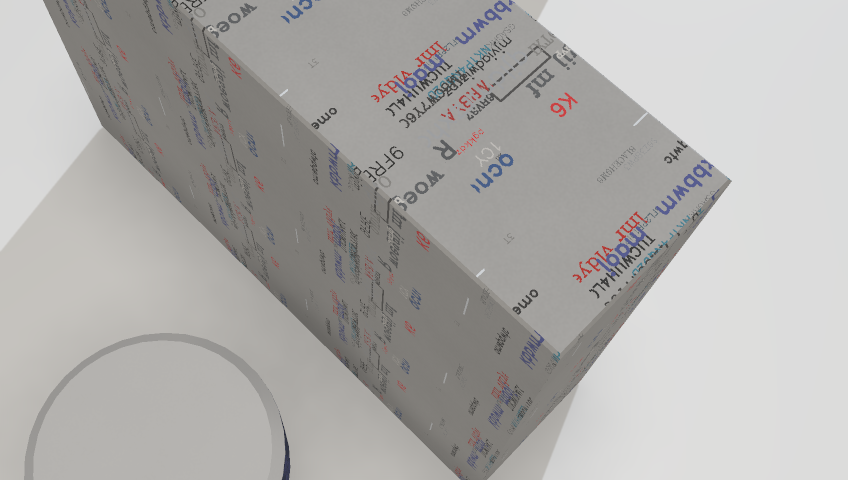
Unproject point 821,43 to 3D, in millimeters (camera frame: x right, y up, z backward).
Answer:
(178, 88, -455)

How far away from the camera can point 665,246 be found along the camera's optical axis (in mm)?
222

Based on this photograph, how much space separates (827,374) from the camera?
394 mm

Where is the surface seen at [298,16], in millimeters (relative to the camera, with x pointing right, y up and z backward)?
(-30, 53, -239)

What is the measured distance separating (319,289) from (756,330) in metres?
0.180

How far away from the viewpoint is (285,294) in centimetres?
37.5

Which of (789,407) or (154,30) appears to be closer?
(154,30)

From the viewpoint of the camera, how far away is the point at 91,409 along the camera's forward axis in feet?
1.106

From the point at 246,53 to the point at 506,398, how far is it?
0.106 m

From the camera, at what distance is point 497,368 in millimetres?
246

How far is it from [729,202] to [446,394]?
0.181 metres

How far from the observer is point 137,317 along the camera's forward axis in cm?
38.7

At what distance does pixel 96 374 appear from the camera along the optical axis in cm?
34.2

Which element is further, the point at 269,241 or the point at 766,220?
the point at 766,220

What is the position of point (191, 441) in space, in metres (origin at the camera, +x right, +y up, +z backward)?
(-0.077, -0.066, -0.335)

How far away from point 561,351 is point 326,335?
6.80 inches

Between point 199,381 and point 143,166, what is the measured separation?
110mm

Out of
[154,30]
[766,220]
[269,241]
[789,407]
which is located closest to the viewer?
[154,30]

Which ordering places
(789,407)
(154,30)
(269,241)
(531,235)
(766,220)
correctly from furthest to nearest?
(766,220) > (789,407) > (269,241) > (154,30) > (531,235)

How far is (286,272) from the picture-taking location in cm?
34.8

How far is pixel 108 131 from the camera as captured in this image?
0.415 meters

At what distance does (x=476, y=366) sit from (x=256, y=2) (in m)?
0.104

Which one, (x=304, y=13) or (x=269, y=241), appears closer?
(x=304, y=13)
